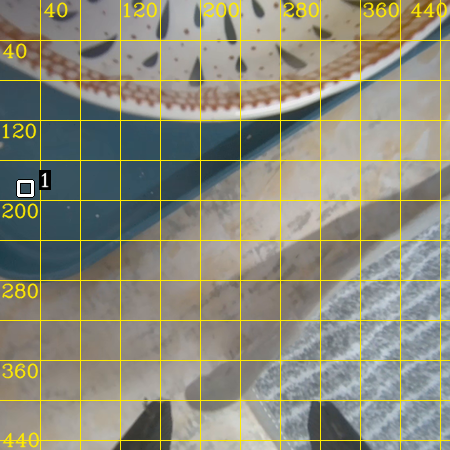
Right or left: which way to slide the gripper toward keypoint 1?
That's left.

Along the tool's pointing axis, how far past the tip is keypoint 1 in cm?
4.3 centimetres in the pointing direction.

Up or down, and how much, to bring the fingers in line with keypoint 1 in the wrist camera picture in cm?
You need 6.0 centimetres up.

